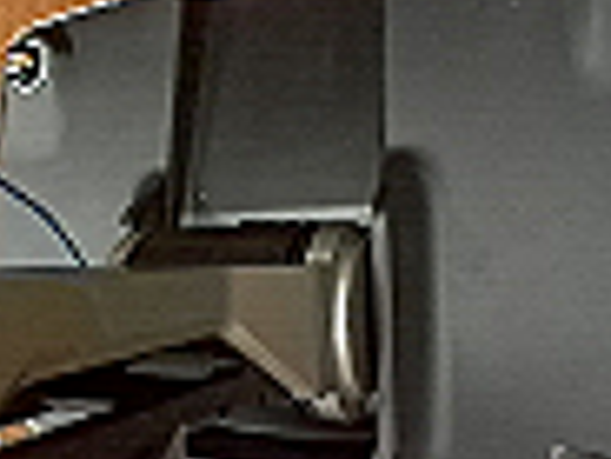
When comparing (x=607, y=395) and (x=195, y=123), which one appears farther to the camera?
(x=195, y=123)

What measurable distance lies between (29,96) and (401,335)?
1.445 ft

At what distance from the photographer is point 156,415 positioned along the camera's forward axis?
0.257 metres

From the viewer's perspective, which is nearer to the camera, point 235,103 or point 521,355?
point 521,355

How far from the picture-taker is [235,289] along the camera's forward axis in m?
0.278

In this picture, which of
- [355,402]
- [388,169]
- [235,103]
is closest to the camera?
[355,402]

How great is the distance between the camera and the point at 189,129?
21.04 inches

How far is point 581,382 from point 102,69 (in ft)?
1.544

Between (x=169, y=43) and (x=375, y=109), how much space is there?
20.1cm

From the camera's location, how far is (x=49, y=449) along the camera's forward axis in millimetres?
210

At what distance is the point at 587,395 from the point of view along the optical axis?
37.4 cm

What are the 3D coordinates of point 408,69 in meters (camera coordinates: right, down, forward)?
(0.074, -0.116, 0.435)

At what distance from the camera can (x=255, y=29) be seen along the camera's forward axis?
0.545 m

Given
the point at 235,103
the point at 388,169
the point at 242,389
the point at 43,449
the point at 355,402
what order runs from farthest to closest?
the point at 235,103 > the point at 388,169 > the point at 355,402 > the point at 242,389 > the point at 43,449

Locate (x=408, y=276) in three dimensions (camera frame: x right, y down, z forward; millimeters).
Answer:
(66, 29, 391)

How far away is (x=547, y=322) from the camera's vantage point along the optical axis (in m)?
0.386

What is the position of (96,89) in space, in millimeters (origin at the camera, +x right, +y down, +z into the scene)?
(-199, -133, 558)

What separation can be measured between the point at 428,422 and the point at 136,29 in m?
0.421

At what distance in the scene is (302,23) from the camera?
1.724 feet

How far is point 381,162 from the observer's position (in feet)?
1.518

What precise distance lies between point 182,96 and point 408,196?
0.239 meters

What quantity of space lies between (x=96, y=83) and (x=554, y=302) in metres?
0.436

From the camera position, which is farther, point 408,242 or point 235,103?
point 235,103
